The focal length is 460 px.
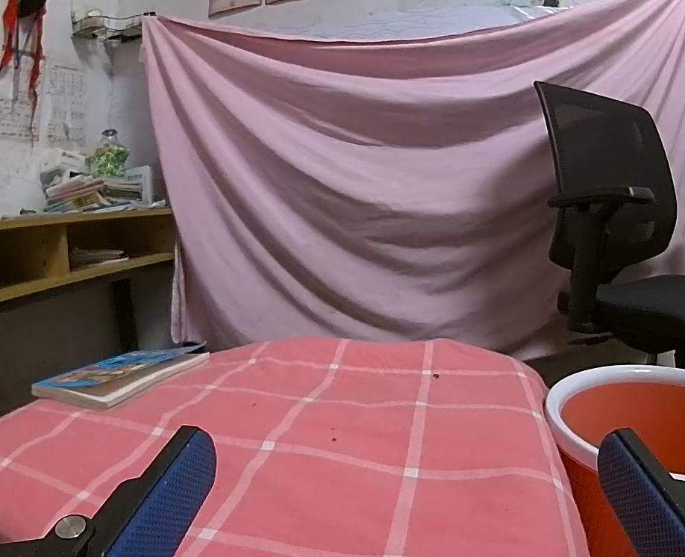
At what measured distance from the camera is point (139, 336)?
1.537 metres

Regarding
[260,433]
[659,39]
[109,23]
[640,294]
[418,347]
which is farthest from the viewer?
[109,23]

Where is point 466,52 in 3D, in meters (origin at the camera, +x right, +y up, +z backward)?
(0.328, 0.634, -1.133)

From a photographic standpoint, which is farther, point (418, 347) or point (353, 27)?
point (353, 27)

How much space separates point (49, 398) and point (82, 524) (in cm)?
46.5

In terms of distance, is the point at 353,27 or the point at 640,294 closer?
the point at 640,294

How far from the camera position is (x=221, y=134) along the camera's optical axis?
4.191 feet

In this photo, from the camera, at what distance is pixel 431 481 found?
27.2 cm

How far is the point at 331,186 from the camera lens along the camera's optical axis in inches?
48.19

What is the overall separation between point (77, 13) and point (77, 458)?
1.544m

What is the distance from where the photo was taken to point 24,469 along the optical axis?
277 mm

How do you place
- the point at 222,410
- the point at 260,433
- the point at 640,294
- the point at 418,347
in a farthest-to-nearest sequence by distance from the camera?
the point at 640,294 > the point at 418,347 > the point at 222,410 > the point at 260,433

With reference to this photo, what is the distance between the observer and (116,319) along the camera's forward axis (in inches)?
59.62

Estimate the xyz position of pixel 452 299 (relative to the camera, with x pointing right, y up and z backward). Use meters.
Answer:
(0.298, -0.055, -1.218)

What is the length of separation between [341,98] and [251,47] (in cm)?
33.8

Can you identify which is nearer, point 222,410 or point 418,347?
point 222,410

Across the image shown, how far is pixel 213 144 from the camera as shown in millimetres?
1271

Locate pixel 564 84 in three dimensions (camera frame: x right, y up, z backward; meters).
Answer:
(0.605, 0.555, -1.095)

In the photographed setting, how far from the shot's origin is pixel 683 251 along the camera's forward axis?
1.042m

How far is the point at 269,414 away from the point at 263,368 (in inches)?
5.55

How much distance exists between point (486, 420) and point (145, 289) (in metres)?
1.408

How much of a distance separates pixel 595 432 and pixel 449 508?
0.310m

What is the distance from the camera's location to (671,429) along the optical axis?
43.1 cm
